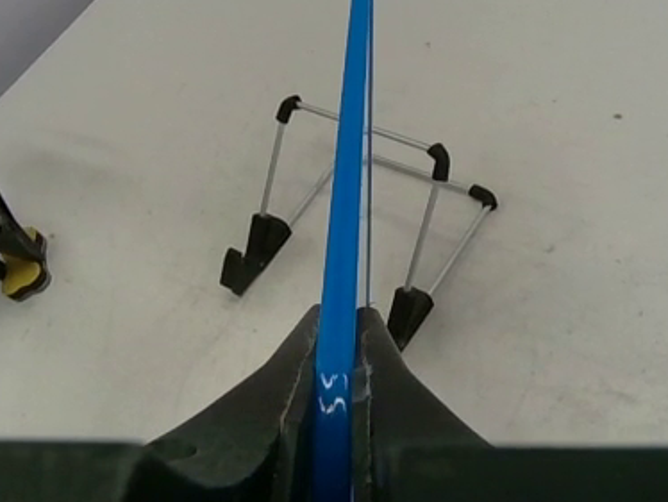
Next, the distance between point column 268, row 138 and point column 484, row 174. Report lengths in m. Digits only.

0.220

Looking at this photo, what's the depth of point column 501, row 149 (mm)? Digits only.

575

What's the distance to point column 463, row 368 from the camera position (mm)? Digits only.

476

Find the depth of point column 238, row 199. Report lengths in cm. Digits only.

64.2

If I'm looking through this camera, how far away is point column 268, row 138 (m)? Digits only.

0.675

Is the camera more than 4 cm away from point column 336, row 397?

yep

